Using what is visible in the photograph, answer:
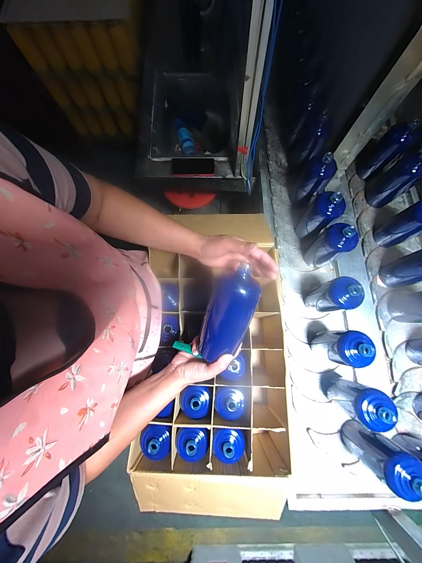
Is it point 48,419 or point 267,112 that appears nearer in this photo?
point 48,419

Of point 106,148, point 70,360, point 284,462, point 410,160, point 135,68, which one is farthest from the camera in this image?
point 106,148

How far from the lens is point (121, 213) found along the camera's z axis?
0.350 m

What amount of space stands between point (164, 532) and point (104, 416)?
142.3 centimetres

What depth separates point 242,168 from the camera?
739 millimetres

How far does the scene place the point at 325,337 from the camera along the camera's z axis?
0.542 metres

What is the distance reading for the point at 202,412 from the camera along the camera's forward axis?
0.504m

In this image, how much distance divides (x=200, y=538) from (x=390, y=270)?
1.552 m

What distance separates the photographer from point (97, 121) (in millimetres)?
1386

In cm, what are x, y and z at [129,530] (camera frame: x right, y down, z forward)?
(-41.7, 127.5, 104.5)

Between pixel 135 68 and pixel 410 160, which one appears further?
pixel 135 68

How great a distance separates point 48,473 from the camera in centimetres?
17.3

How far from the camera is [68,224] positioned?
221 millimetres

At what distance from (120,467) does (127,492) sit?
0.393 feet

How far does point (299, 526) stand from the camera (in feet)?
3.417

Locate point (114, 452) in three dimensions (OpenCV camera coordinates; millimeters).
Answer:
(-153, 273, 325)

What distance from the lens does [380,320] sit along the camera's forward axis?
0.616 meters

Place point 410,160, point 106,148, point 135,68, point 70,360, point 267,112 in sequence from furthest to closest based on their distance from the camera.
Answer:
point 106,148 → point 135,68 → point 267,112 → point 410,160 → point 70,360

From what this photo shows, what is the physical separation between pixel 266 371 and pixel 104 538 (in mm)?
1319

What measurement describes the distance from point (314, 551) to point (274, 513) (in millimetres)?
996

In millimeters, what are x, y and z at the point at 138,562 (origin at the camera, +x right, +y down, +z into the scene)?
(-369, 1424, 1034)

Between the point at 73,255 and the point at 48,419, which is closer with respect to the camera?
the point at 48,419

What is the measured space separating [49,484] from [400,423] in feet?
2.553
